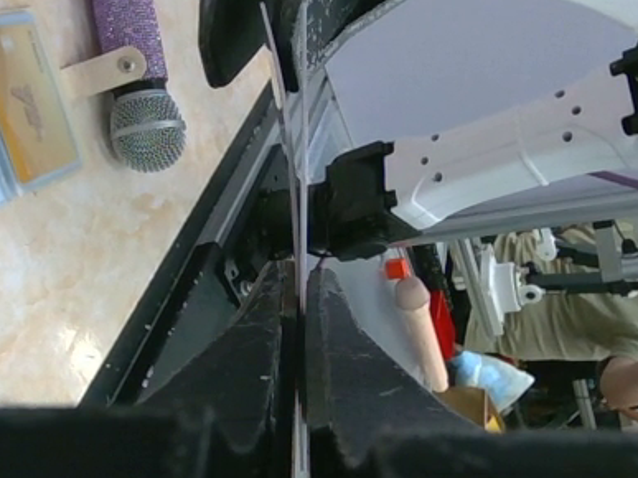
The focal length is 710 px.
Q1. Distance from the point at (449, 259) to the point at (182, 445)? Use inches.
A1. 61.6 inches

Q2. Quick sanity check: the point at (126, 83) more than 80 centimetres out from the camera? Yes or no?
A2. no

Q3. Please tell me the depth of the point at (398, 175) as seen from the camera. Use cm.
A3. 58.1 centimetres

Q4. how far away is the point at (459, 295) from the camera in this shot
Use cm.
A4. 159.0 centimetres

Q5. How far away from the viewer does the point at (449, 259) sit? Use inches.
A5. 61.8 inches

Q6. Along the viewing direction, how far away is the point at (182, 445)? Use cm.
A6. 3.3 centimetres

